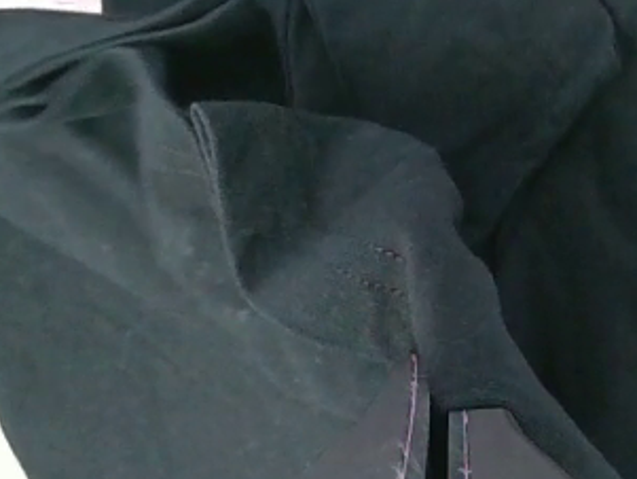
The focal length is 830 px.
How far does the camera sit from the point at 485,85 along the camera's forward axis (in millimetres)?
250

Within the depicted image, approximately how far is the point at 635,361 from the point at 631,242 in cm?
3.6

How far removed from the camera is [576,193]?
0.791ft

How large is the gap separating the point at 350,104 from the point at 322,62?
1.7cm

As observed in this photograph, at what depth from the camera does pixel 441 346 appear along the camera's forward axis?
138mm

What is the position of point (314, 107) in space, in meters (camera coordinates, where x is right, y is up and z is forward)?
(-0.001, 0.044, 0.285)

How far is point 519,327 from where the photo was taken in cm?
25.8

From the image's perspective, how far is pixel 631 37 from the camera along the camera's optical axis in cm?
22.4

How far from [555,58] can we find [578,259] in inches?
2.37

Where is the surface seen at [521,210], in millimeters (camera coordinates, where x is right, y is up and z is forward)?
(63, 9, 251)

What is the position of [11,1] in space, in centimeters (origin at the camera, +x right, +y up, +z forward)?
(-13.0, 10.2, 38.7)

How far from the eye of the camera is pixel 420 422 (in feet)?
0.35

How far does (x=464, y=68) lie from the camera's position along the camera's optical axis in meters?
0.25

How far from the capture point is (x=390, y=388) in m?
0.12

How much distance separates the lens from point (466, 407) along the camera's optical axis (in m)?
0.11
